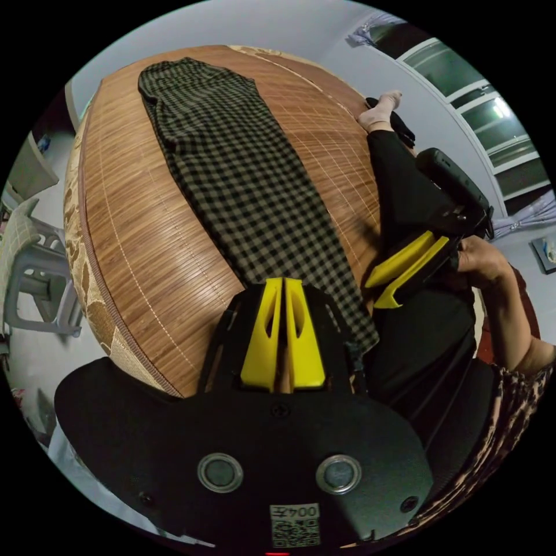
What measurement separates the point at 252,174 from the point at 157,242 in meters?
0.151

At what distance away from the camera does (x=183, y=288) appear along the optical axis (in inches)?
6.14

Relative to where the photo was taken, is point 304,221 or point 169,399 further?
point 304,221

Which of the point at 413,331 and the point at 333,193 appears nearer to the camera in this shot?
the point at 413,331

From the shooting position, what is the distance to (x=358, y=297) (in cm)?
23.8

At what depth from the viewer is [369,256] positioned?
0.911 ft

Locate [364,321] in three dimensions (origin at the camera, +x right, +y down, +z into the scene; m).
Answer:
(0.133, 0.060, 0.238)

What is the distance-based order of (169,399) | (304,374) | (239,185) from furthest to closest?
(239,185) > (169,399) > (304,374)

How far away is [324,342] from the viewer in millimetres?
77

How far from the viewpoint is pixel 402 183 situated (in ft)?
0.894

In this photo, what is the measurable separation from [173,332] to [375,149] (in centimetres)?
62.5

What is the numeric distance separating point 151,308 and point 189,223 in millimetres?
103

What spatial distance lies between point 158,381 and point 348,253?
319 millimetres

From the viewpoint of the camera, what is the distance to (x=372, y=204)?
310mm

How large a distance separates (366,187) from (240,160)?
291 mm

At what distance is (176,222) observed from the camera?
6.28 inches

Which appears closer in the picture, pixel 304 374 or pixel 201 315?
pixel 304 374

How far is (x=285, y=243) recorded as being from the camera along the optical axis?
202 millimetres

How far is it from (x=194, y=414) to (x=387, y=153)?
58.4cm

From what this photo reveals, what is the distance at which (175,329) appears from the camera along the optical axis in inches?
5.78

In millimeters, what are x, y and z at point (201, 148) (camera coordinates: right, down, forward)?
(-112, -192, 168)

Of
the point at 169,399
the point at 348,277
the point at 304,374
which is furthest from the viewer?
the point at 348,277

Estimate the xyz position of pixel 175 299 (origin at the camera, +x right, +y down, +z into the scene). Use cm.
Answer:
(-11.1, 1.6, 15.1)
